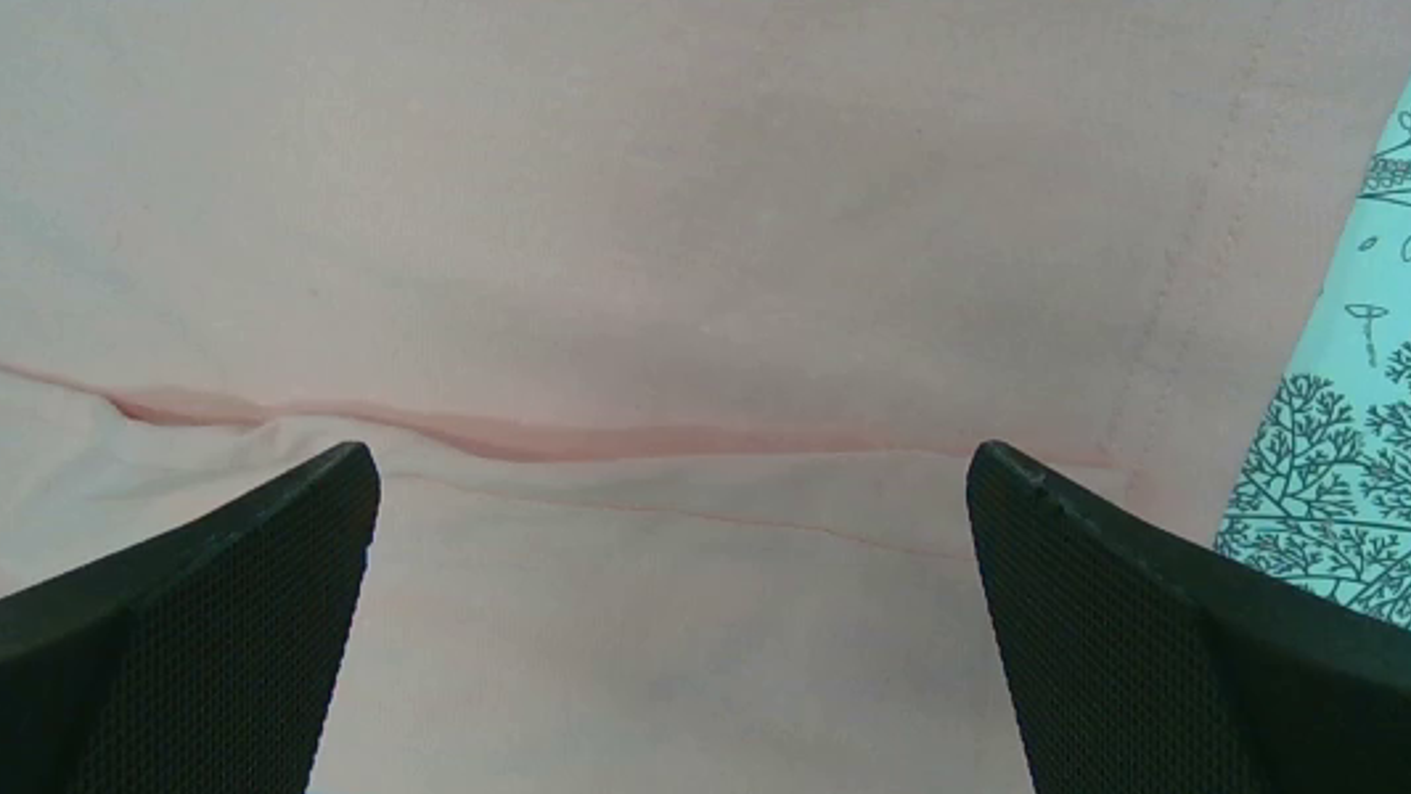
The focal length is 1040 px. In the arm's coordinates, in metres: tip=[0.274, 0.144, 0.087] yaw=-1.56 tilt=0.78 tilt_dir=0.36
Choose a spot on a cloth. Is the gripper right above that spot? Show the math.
Cloth: at (1380, 490)
Spot straight below the gripper: (789, 372)
Error right in the picture ≈ 0.110 m
Error up in the picture ≈ -0.015 m
Picture right, in the arm's axes = (cos(yaw), sin(yaw)) = (cos(-1.56), sin(-1.56)) = (0.011, -1.000)
Picture up, in the arm's axes = (-sin(yaw), cos(yaw)) = (1.000, 0.011)
Move = error right * picture right + error up * picture up = 0.110 * (0.011, -1.000) + (-0.015) * (1.000, 0.011) = (-0.014, -0.110) m
Goal = tip + move = (0.274, 0.144) + (-0.014, -0.110) = (0.260, 0.034) m
Distance to move = sqrt((-0.014)^2 + (-0.110)^2) = 0.111 m
Lined up (within 0.02 m)? 0.111 >= 0.02, so no
